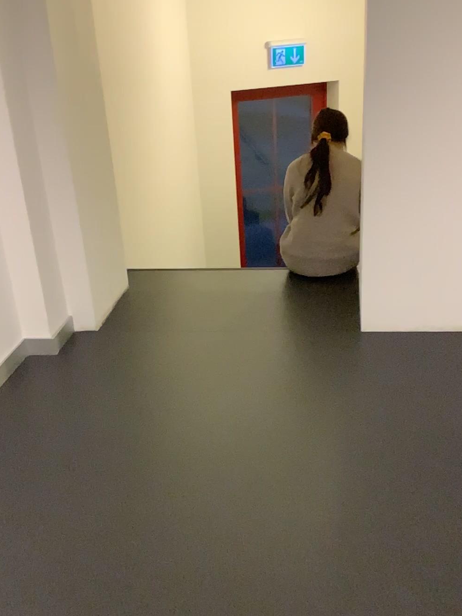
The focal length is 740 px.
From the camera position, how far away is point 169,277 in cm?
413

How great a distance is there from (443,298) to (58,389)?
1656 mm

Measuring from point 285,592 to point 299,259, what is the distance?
230 centimetres

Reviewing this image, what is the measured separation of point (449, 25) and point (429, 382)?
132cm

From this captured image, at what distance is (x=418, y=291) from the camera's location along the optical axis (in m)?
3.20

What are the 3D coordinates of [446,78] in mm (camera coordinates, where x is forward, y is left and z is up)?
(2856, -815, 868)

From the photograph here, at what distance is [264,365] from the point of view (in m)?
3.04

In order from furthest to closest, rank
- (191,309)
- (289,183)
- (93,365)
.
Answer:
(289,183) > (191,309) > (93,365)

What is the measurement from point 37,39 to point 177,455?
179 centimetres

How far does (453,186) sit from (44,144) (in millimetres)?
1693

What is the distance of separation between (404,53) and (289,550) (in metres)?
1.89

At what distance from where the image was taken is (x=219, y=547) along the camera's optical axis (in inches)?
80.0

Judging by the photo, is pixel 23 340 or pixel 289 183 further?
pixel 289 183

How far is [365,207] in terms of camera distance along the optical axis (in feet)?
10.1

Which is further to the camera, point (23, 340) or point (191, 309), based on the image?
point (191, 309)

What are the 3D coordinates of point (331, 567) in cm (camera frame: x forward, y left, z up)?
(193, -26, -68)

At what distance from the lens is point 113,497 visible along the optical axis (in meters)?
2.27

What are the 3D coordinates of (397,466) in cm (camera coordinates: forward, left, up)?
(234, -53, -50)

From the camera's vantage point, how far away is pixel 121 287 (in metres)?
3.88

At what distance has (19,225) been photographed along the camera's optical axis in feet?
9.96

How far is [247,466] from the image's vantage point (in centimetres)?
239

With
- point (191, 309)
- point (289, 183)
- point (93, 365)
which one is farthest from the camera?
point (289, 183)
